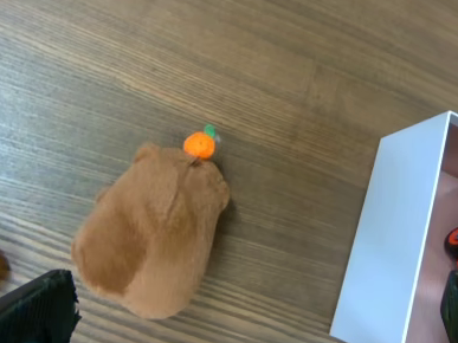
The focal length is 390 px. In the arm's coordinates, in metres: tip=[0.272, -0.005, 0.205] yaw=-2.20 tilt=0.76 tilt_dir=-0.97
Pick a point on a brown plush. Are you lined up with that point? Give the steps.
Brown plush: pixel (140, 247)
Going straight down, the gripper lands at: (185, 265)
Gap right in the image ~ -0.026 m
Gap up in the image ~ 0.009 m
Image right, in the arm's axes = (cos(yaw), sin(yaw)) = (cos(-2.20), sin(-2.20)) = (-0.589, -0.808)
Image up, in the arm's axes = (-sin(yaw), cos(yaw)) = (0.808, -0.589)
Move = gap right * image right + gap up * image up = -0.026 * (-0.589, -0.808) + 0.009 * (0.808, -0.589) = (0.023, 0.016) m
Goal = tip + move = (0.272, -0.005) + (0.023, 0.016) = (0.295, 0.011) m
Distance to move = sqrt(0.023**2 + 0.016**2) = 0.028 m
Lined up (within 0.02 m)? 0.028 >= 0.02, so no
